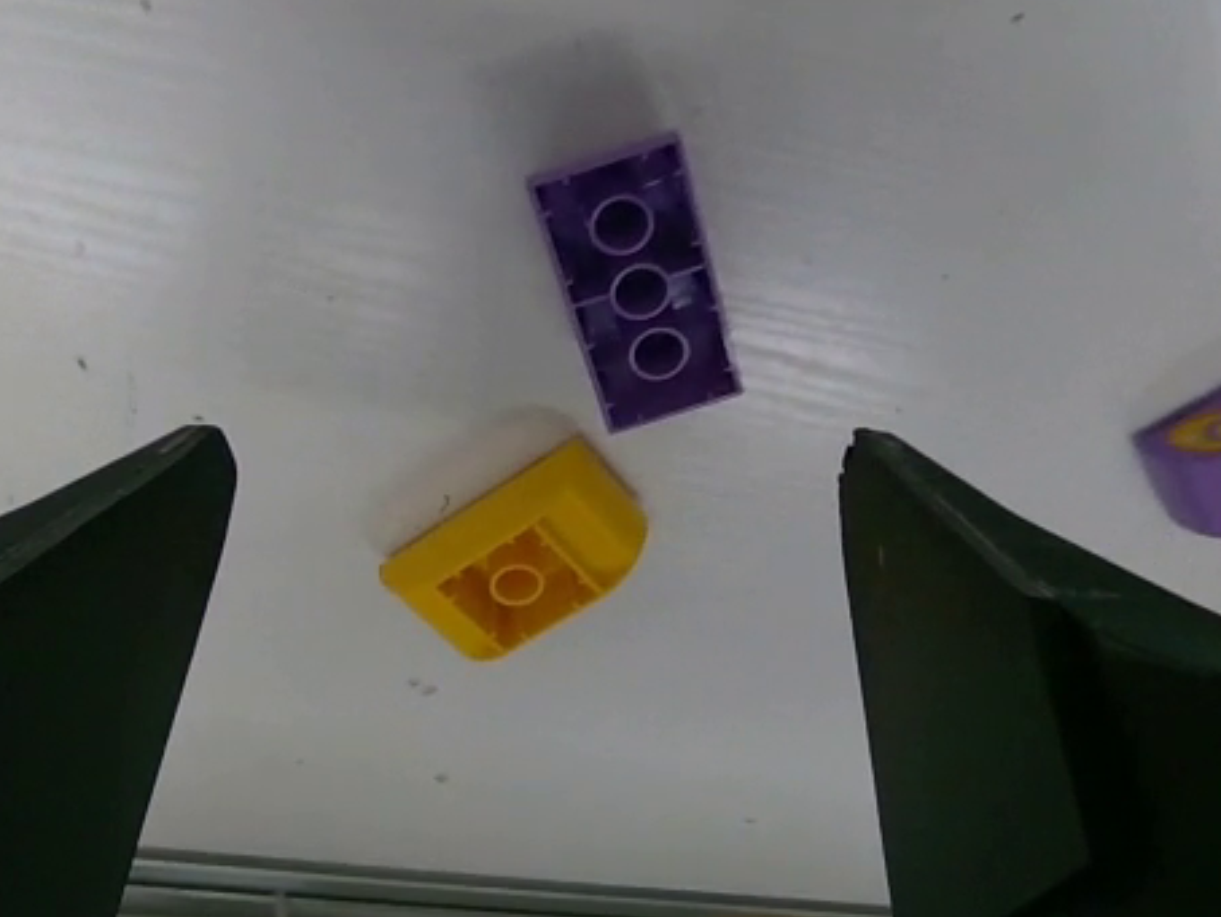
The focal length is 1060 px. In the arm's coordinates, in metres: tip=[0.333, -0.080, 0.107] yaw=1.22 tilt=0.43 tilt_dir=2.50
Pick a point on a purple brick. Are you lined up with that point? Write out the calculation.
Purple brick: at (619, 219)
Going straight down, the gripper lands at: (470, 222)
Gap right in the picture ≈ 0.029 m
Gap up in the picture ≈ 0.008 m
Picture right, in the arm's axes = (cos(yaw), sin(yaw)) = (cos(1.22), sin(1.22)) = (0.344, 0.939)
Picture up, in the arm's axes = (-sin(yaw), cos(yaw)) = (-0.939, 0.344)
Move = gap right * picture right + gap up * picture up = 0.029 * (0.344, 0.939) + 0.008 * (-0.939, 0.344) = (0.002, 0.030) m
Goal = tip + move = (0.333, -0.080) + (0.002, 0.030) = (0.335, -0.050) m
Length of the move = sqrt(0.002^2 + 0.030^2) = 0.030 m
Lined up (within 0.02 m)? 0.030 >= 0.02, so no
